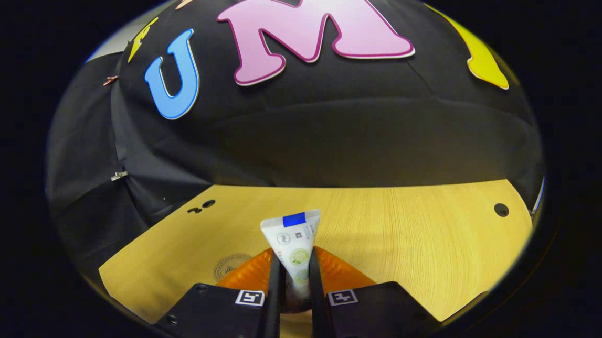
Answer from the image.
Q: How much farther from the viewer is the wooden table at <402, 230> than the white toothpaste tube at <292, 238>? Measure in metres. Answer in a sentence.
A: The depth of the wooden table at <402, 230> exceeds that of the white toothpaste tube at <292, 238> by 0.128 m.
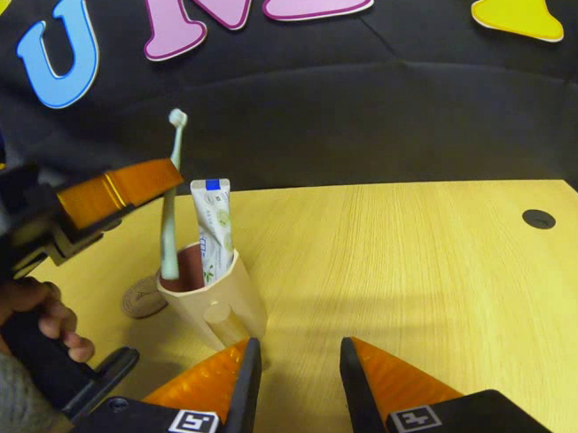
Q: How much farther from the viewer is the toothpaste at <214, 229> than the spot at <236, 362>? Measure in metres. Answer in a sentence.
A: The depth of the toothpaste at <214, 229> exceeds that of the spot at <236, 362> by 0.072 m.
